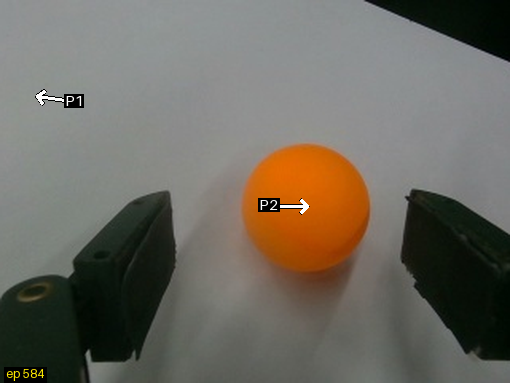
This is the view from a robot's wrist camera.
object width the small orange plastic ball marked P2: 0.037 m
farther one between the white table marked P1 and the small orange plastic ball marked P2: The white table
